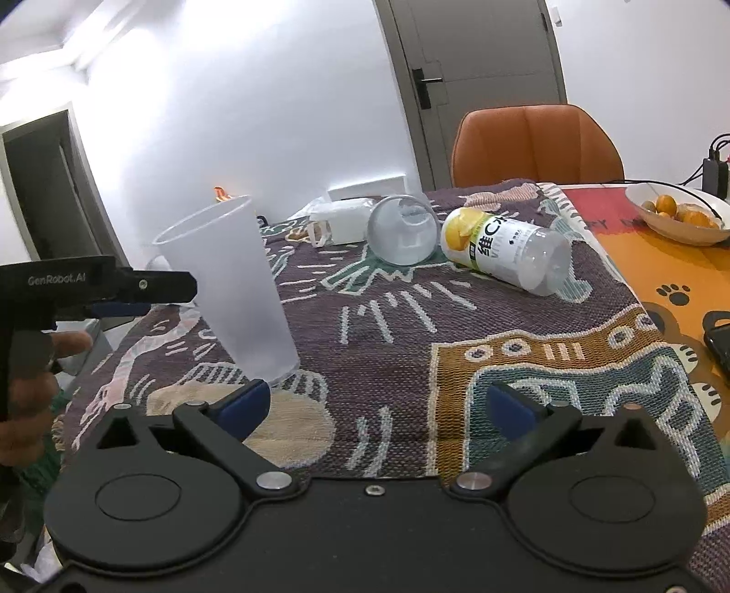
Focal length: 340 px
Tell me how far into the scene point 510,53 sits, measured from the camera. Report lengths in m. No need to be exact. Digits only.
1.3
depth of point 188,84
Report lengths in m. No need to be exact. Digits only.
1.6
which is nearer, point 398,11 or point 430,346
point 430,346
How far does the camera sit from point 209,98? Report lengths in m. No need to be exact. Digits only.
1.6
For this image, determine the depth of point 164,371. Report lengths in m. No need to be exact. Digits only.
0.3
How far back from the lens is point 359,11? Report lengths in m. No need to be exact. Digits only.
1.3
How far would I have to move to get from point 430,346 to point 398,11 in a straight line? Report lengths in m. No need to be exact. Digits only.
1.8
